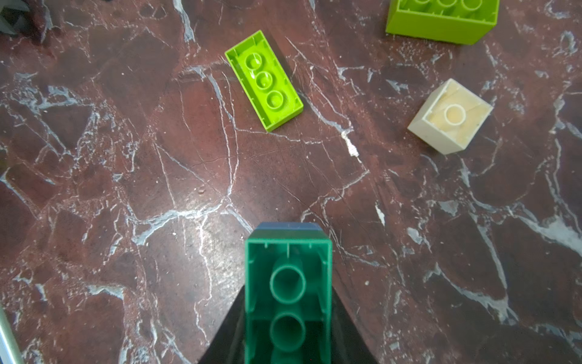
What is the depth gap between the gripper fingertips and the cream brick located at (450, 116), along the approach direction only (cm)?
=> 7.4 cm.
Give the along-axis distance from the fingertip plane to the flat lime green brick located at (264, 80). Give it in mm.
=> 108 mm.
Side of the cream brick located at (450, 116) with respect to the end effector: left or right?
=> Right.
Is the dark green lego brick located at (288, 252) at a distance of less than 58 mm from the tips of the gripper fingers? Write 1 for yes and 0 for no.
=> 1
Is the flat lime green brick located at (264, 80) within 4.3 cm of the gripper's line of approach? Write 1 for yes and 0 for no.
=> 0
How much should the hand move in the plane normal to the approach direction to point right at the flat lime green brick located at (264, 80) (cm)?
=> 1.8 cm to the left, 8.0 cm up.
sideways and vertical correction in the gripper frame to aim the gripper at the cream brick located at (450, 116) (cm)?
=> 10.6 cm to the right, 6.2 cm up.
